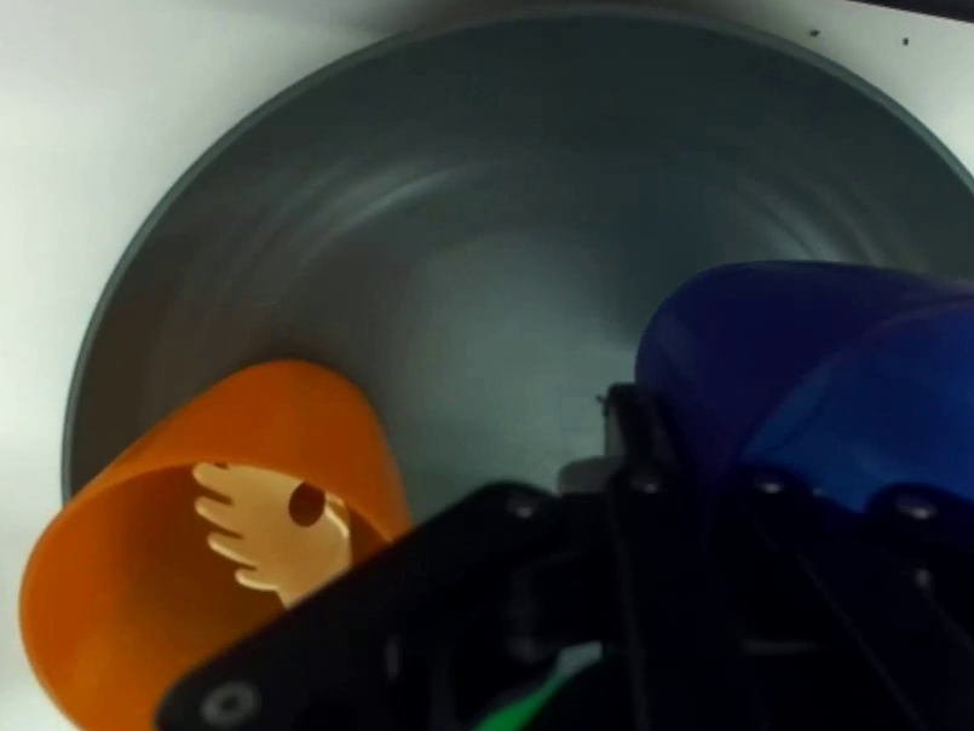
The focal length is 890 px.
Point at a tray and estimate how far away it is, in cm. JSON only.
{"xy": [484, 209], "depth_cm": 23.7}
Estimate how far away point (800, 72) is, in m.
0.195
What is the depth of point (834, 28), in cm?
22.8
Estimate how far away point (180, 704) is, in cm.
8.6
